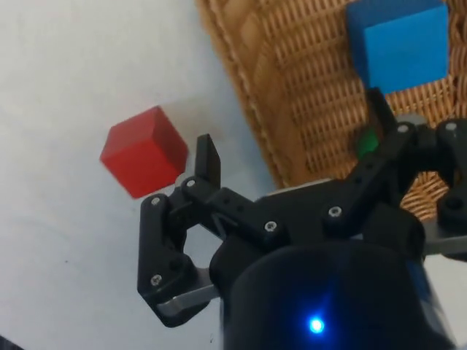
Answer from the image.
The breadth of the red cube located at 144,151 is about 6.6 centimeters.
The red cube located at 144,151 and the small green ball located at 366,141 are 17.5 centimeters apart.
Measured in 3D, the distance from the wicker basket located at 306,109 to the blue cube located at 399,45 is 10.2 centimeters.
Looking at the wicker basket located at 306,109 and the blue cube located at 399,45, what sits nearer the lens is the blue cube.
